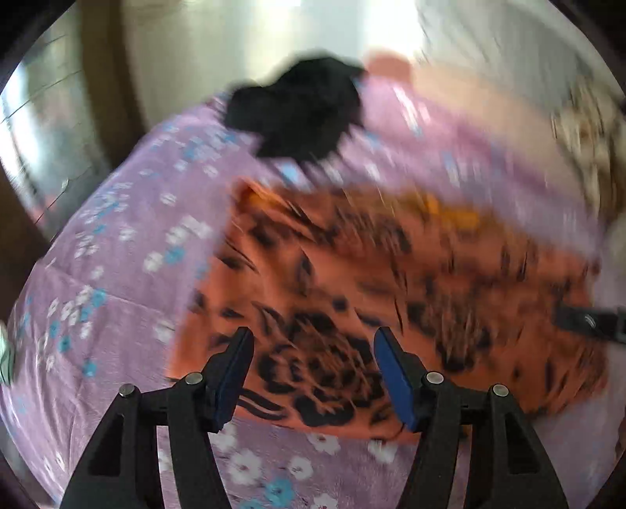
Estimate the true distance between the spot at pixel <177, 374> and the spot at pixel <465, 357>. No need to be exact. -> 192 mm
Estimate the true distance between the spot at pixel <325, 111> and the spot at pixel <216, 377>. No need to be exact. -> 443 mm
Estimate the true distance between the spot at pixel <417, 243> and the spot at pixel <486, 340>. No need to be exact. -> 108 mm
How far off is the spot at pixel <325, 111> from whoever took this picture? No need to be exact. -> 368 mm
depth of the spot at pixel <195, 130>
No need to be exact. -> 417 mm
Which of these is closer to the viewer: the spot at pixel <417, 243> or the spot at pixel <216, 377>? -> the spot at pixel <216, 377>
